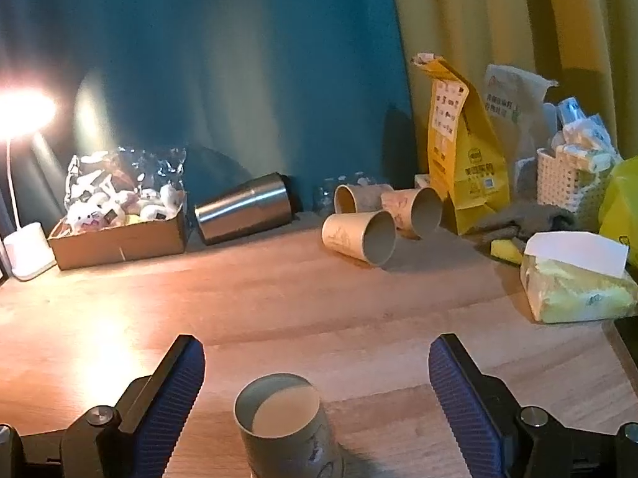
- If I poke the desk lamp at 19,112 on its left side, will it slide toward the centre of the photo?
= yes
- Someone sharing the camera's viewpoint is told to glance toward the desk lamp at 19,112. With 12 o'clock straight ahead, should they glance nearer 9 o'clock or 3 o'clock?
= 9 o'clock
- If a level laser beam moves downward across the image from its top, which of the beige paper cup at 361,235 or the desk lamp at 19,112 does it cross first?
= the desk lamp
